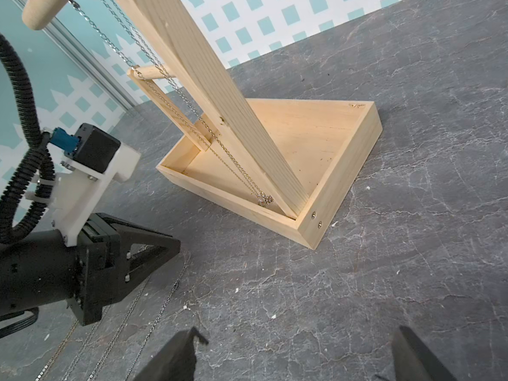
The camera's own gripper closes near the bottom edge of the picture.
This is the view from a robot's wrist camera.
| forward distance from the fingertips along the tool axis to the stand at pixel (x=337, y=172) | 18.7 cm |
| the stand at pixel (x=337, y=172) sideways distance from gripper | Right: 3.9 cm |
